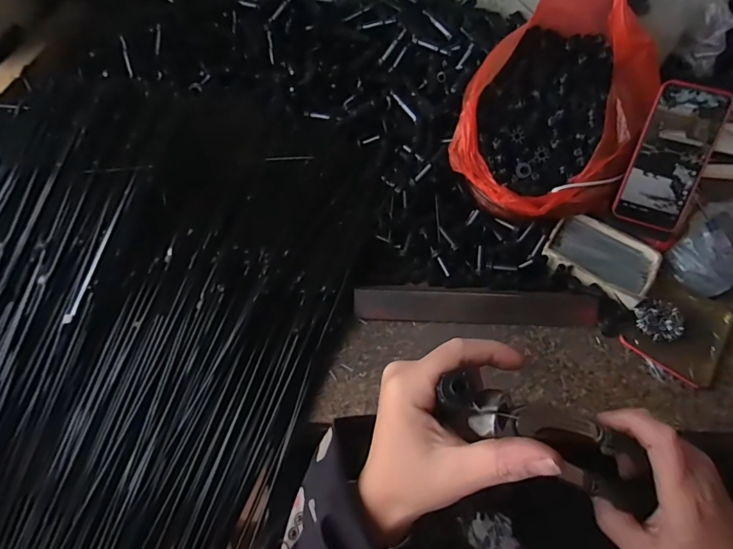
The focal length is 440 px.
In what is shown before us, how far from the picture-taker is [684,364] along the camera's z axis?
46.4cm

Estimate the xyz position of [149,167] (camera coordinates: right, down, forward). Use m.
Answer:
(-0.243, -0.125, 0.534)

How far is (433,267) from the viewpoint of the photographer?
0.548 m

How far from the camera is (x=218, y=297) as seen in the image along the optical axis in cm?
50.5

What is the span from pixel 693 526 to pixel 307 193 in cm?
48.3

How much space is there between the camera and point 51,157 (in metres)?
0.531

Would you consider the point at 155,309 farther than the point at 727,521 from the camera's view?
Yes

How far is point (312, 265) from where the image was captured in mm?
528

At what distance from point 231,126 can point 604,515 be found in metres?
0.602

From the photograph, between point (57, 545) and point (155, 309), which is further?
point (155, 309)

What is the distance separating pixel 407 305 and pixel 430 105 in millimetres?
280

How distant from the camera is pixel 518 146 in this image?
52.8cm

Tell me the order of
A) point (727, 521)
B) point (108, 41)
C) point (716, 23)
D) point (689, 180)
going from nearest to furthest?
point (727, 521), point (689, 180), point (716, 23), point (108, 41)

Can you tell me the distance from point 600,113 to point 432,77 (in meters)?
0.236

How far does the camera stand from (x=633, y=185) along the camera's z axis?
496 millimetres

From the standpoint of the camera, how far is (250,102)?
0.656 metres

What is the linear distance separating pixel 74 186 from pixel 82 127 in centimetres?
7.9

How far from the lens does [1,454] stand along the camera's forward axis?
426mm

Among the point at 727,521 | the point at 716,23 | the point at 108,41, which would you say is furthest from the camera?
the point at 108,41

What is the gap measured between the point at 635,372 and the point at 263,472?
40.5 cm

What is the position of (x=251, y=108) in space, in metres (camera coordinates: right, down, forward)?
(-0.160, -0.241, 0.648)

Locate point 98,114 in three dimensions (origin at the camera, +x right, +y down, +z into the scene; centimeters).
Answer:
(-30.9, -19.1, 55.3)
